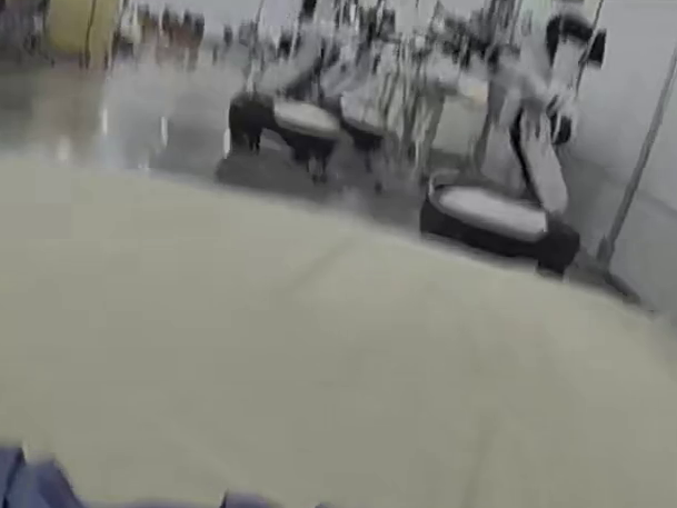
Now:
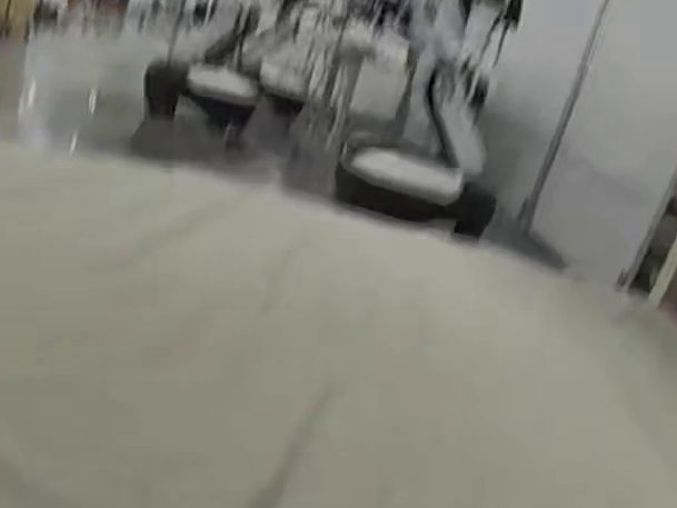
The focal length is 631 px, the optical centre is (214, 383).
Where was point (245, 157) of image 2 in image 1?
[330, 190]
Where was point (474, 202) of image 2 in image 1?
[559, 241]
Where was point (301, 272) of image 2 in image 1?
[438, 312]
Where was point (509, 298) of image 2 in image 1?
[619, 340]
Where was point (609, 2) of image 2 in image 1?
out of view
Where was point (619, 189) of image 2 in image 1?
out of view
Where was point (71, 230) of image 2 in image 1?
[221, 263]
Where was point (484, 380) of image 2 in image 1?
[613, 420]
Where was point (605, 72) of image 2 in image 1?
out of view
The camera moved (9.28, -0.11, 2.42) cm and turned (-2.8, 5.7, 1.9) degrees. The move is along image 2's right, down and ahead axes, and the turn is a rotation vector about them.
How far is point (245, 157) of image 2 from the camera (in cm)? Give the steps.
In image 1: (330, 190)
Lens distortion: too large to triangulate
Estimated depth ≈ 334.1 cm
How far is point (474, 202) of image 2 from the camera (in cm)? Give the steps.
In image 1: (559, 241)
Lens distortion: too large to triangulate
Estimated depth ≈ 251.8 cm
